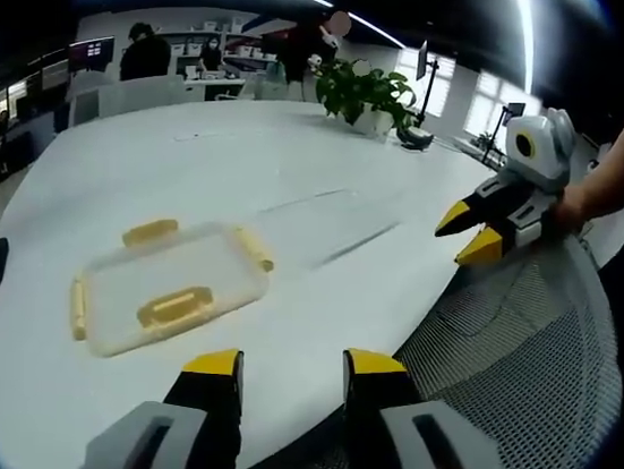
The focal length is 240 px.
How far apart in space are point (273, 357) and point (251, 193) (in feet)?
0.779

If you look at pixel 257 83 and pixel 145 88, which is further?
pixel 257 83

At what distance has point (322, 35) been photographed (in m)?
1.344

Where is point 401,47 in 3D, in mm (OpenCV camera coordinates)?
(2292, -4736, 4352)

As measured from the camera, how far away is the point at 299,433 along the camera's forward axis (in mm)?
116

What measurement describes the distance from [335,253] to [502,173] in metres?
0.230

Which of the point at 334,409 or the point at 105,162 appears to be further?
the point at 105,162

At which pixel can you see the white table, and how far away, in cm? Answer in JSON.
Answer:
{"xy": [288, 194], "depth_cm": 35.1}

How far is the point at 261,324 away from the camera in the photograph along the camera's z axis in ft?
0.587

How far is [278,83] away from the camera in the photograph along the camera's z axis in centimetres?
254.4

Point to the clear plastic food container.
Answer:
(163, 289)

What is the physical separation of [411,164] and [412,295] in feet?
1.773

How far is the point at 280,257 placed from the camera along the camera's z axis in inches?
9.59

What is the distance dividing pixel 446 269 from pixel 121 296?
37.9 cm

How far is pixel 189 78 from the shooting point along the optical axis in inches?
154.91

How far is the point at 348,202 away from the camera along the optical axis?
37.0 centimetres

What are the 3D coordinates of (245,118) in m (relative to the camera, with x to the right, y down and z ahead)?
(-0.221, -0.390, 0.715)

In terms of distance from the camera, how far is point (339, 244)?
28.3cm

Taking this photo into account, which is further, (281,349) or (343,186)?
(343,186)
